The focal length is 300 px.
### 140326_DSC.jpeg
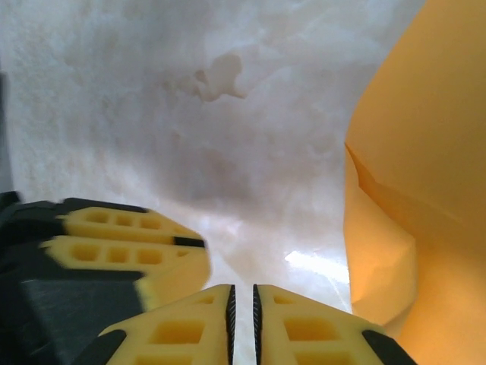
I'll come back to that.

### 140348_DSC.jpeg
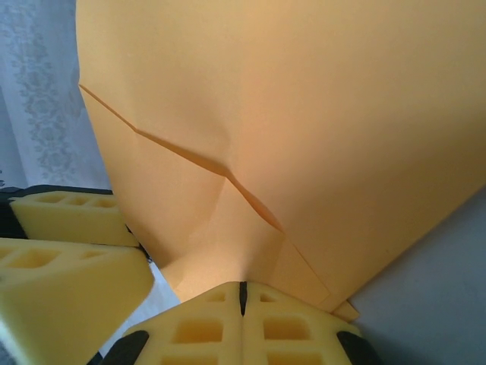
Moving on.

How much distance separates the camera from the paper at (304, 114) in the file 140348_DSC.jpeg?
6.3 cm.

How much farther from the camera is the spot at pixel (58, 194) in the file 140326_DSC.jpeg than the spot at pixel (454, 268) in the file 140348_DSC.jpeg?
33.8 cm.

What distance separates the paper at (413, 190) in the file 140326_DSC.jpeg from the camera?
11.8 cm.

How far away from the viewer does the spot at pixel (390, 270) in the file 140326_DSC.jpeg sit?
12.2 cm.

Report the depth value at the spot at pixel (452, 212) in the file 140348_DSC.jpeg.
5.0 cm.

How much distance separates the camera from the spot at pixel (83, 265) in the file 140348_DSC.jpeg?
8.1 cm.

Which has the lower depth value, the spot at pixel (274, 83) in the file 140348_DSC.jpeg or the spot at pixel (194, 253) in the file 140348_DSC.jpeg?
The spot at pixel (274, 83) in the file 140348_DSC.jpeg.

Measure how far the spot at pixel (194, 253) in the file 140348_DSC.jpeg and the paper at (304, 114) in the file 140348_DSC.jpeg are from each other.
6.0 cm.

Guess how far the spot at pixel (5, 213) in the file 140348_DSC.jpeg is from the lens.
11.8 cm.

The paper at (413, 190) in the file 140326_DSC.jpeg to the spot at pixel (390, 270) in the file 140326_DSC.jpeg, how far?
3.4 cm.

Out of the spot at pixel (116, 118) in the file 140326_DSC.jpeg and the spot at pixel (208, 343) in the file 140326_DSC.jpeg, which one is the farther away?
The spot at pixel (116, 118) in the file 140326_DSC.jpeg.

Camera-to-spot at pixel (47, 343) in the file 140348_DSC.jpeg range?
7.4 cm.

